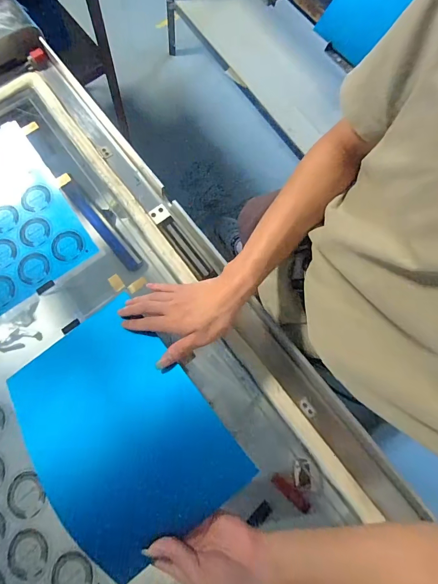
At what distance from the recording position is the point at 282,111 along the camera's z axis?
1.368 metres

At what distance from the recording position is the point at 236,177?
1.579 meters

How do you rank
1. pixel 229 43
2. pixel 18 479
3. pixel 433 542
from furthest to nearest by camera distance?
pixel 229 43 > pixel 18 479 > pixel 433 542

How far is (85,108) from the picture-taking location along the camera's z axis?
58.2 centimetres

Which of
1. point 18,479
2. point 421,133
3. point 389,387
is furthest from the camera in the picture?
point 18,479

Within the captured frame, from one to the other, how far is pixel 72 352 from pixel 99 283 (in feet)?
1.078

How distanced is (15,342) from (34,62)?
2.010 ft

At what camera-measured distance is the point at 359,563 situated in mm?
414

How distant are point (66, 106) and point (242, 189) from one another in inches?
42.66

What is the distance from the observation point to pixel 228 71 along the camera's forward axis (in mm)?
1336

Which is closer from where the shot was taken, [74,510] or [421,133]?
[421,133]

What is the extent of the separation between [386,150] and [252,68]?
52.64 inches

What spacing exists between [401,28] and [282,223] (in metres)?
0.219

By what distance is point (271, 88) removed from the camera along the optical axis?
1.354 meters

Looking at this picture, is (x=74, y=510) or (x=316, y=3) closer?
(x=74, y=510)

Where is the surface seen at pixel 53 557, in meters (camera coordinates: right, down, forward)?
(-0.220, 0.336, 0.488)

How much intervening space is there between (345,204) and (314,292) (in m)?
0.115

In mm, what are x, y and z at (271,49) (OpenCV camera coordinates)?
(227, -1048, 1319)

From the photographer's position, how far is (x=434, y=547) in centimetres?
41.1

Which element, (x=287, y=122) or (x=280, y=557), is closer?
(x=280, y=557)

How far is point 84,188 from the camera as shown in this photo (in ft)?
2.067

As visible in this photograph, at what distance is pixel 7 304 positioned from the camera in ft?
1.700

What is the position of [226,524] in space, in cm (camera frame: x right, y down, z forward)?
(0.2, 25.7, 44.9)
